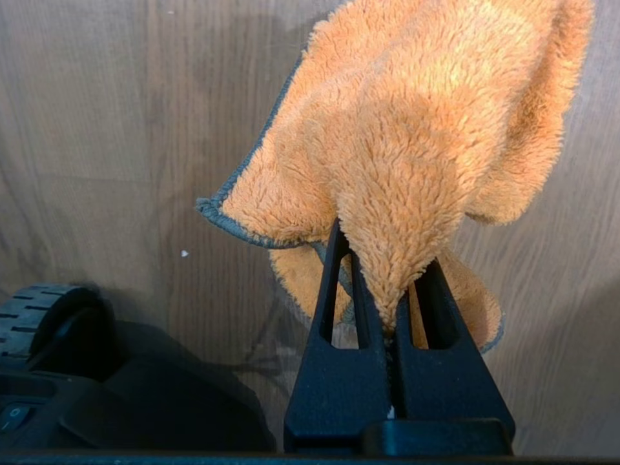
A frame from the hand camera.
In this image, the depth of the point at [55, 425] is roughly 323 mm.
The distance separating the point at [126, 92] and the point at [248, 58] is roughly 131 mm.
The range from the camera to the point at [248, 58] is 404 mm.
